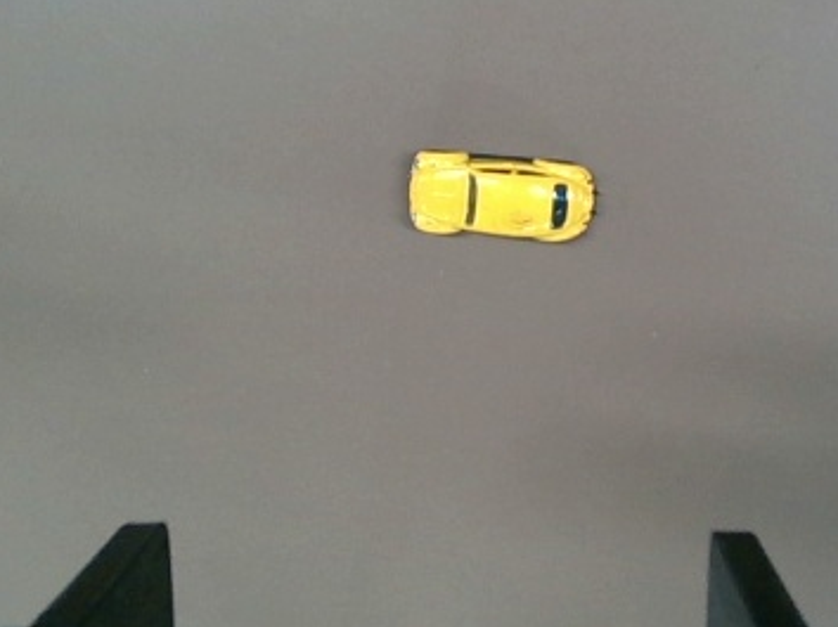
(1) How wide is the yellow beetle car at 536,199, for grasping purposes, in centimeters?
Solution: 4.4 cm
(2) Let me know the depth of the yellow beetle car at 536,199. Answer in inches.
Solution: 20.2 in
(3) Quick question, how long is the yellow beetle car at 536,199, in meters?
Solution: 0.105 m
